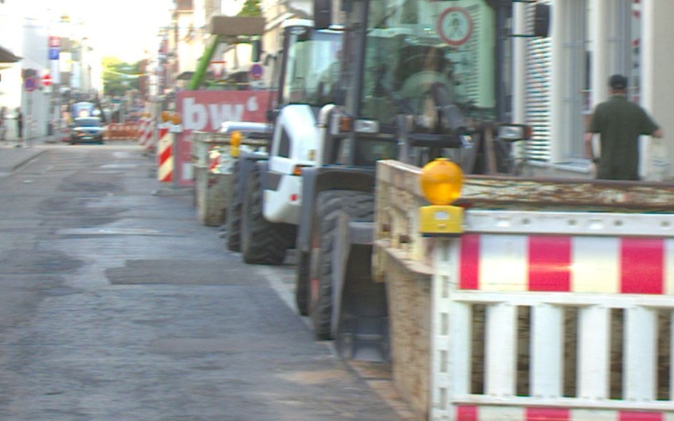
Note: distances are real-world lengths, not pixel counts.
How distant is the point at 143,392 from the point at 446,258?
213cm

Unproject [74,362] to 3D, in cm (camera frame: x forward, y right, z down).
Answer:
(1497, -155, 89)

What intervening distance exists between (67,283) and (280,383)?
8.28 m

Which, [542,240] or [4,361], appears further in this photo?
[4,361]

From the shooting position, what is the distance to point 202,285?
21711 mm

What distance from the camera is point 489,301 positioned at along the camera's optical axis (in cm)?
1121

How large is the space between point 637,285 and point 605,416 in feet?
1.89

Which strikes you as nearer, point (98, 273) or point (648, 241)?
point (648, 241)

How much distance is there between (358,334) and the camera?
51.9ft

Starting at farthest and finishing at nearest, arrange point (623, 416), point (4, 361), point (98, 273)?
1. point (98, 273)
2. point (4, 361)
3. point (623, 416)

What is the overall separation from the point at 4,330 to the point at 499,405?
6829 millimetres

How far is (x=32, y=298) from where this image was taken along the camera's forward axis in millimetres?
20067

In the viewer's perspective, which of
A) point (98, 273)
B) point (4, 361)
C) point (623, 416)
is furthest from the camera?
point (98, 273)

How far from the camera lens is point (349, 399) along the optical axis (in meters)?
13.1

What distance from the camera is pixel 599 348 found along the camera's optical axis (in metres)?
11.9

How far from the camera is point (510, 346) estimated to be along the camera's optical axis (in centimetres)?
1176

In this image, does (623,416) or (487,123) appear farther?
(487,123)

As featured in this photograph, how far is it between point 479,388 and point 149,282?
11.1 metres

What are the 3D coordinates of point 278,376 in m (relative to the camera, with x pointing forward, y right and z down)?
(14.32, -0.33, 0.93)

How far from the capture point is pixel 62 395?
13425mm

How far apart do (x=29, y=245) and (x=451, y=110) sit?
10168 millimetres

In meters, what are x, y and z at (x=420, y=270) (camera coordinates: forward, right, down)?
(13.85, 0.45, 0.32)

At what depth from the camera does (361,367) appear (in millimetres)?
14866
